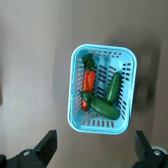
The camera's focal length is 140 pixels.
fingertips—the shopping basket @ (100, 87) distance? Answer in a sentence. The shopping basket @ (100, 87) lies roughly 415 mm from the fingertips.
